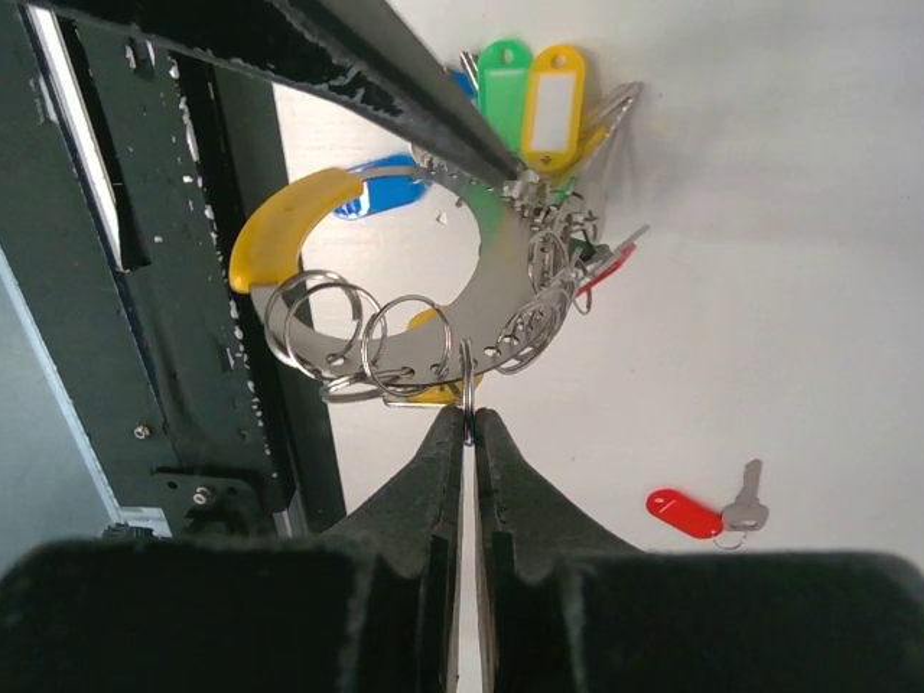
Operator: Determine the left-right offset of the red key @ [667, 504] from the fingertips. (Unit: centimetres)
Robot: That's 11.1 cm right.
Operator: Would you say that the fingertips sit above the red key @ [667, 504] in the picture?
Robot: Yes.
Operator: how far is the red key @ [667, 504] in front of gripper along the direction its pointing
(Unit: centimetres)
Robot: Something like 7.1 cm.
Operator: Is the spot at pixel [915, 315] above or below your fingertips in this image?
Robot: In the image, the spot at pixel [915, 315] is above the fingertips.
